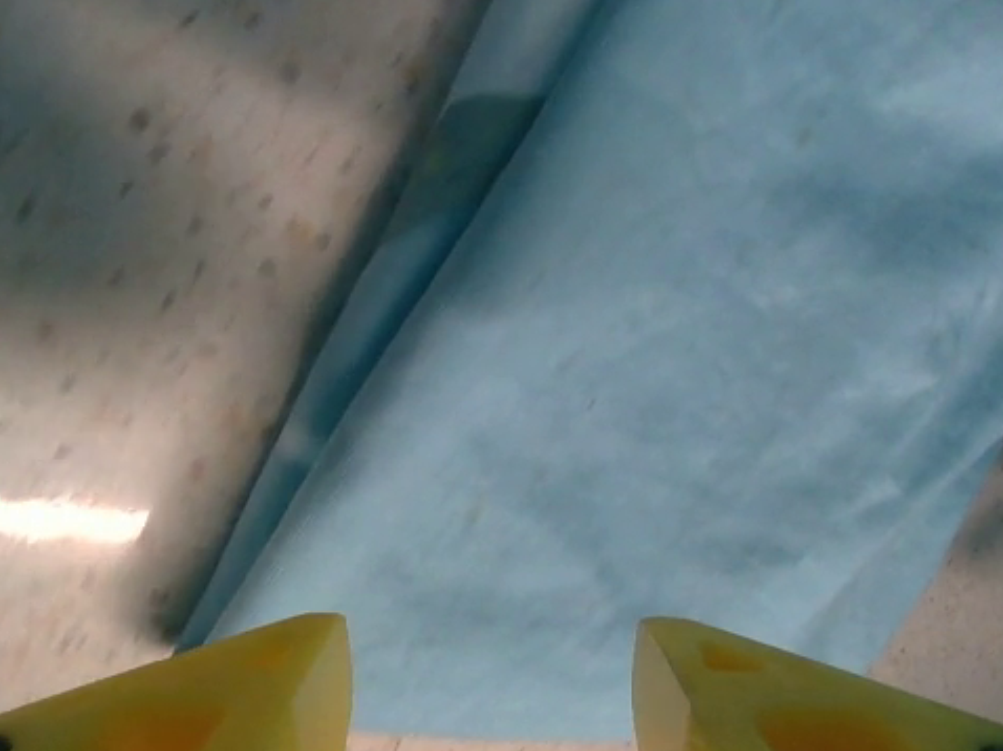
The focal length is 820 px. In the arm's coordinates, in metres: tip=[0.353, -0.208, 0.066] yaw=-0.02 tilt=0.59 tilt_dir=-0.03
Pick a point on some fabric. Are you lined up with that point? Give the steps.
Fabric: at (819, 212)
Spot straight below the gripper: (337, 471)
Error right in the image ≈ 0.099 m
Error up in the image ≈ 0.026 m
Image right, in the arm's axes = (cos(yaw), sin(yaw)) = (cos(-0.02), sin(-0.02)) = (1.000, -0.020)
Image up, in the arm's axes = (-sin(yaw), cos(yaw)) = (0.020, 1.000)
Move = error right · image right + error up · image up = 0.099 · (1.000, -0.020) + 0.026 · (0.020, 1.000) = (0.100, 0.024) m
New position = tip + move = (0.353, -0.208) + (0.100, 0.024) = (0.453, -0.184) m
Length of the move = √(0.100² + 0.024²) = 0.103 m
Lined up (within 0.02 m)? 0.103 ≥ 0.02, so no
